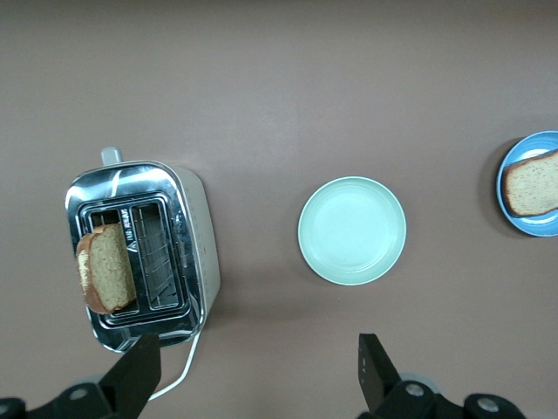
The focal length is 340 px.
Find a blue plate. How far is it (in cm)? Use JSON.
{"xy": [541, 226], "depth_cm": 64.4}
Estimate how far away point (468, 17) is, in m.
0.614
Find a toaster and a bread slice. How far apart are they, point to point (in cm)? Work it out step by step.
Toaster: pixel (158, 202), depth ≈ 42.9 cm
Bread slice: pixel (101, 253), depth ≈ 40.9 cm
Difference in the image plane ≈ 8.8 cm
Depth difference = 42.9 - 40.9 = 2.0 cm
Distance = √(difference in the image plane² + depth difference²) = √(8.8² + 2.0²) = 9.0 cm
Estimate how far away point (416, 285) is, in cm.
65.0
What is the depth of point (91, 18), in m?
0.578
